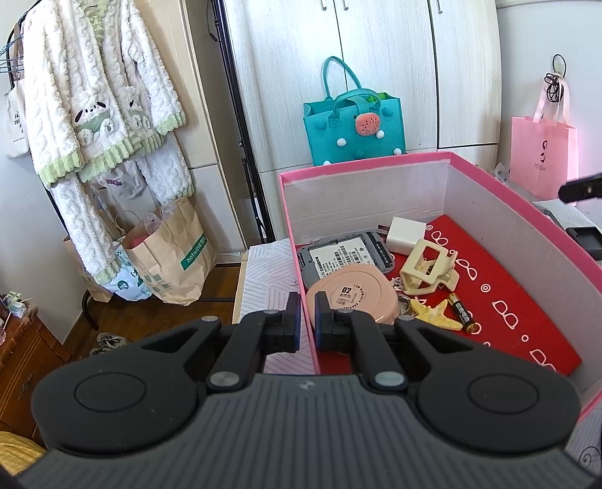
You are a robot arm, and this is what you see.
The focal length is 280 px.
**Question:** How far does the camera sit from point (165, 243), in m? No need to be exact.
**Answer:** 0.91 m

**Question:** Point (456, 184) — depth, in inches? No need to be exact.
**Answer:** 12 in

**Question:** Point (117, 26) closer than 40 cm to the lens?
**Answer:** no

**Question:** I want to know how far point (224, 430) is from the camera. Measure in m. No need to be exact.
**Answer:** 0.04 m

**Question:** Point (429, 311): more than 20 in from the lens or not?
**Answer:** no

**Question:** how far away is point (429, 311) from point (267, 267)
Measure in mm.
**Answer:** 189 mm

